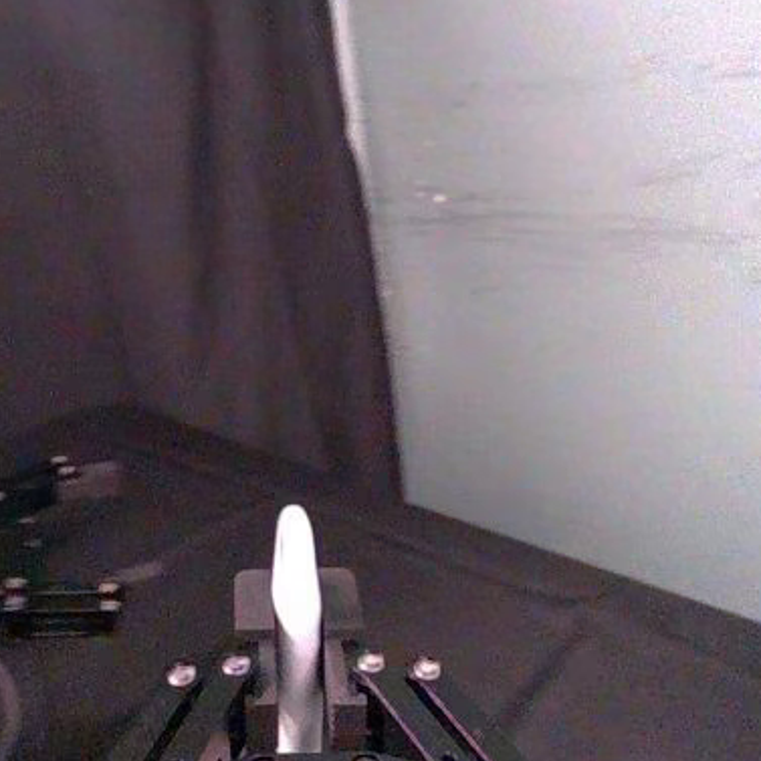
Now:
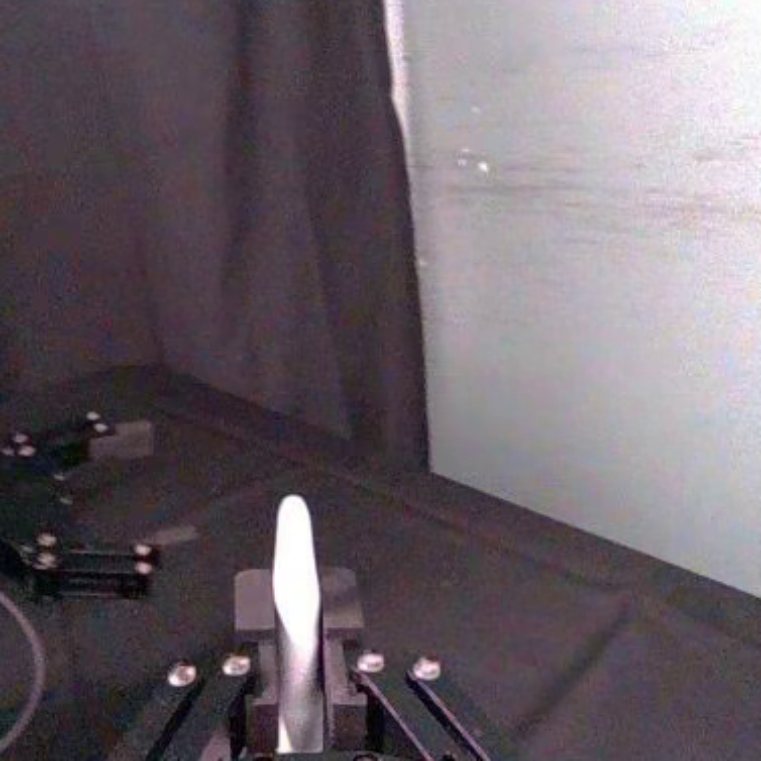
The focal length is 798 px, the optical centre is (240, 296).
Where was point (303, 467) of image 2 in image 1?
[275, 500]
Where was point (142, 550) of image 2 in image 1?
[111, 587]
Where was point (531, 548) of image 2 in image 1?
[491, 568]
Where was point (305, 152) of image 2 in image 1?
[266, 189]
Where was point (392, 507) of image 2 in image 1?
[358, 535]
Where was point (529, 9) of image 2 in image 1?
[473, 46]
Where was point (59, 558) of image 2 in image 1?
[28, 599]
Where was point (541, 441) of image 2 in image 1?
[509, 462]
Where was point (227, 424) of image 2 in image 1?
[198, 460]
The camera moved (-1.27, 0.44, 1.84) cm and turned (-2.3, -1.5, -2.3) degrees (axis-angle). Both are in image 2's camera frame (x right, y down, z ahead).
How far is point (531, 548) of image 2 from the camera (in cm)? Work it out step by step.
In image 1: (491, 568)
Lens distortion: small
With the camera's turn undone = (491, 568) rotated by (2.3, 1.5, 2.3) degrees = (500, 545)
Shift in x = 500 - 531 = -31 px
Pixels from centre = 500 - 240 = 260 px
Depth = (focal length · move right - pixels from centre · move ahead) / shift = (798 · (-1.27) - 260 · 1.84) / (-31) = (-1013.46 - 478.4) / (-31) = -1491.86 / (-31) = 48.1 cm
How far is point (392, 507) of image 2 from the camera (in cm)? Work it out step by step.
In image 1: (358, 535)
Lens distortion: small
With the camera's turn undone = (358, 535) rotated by (2.3, 1.5, 2.3) degrees = (369, 506)
Shift in x = 369 - 392 = -23 px
Pixels from centre = 369 - 240 = 129 px
Depth = (focal length · move right - pixels from centre · move ahead) / shift = (798 · (-1.27) - 129 · 1.84) / (-23) = (-1013.46 - 237.36) / (-23) = -1250.82 / (-23) = 54.4 cm
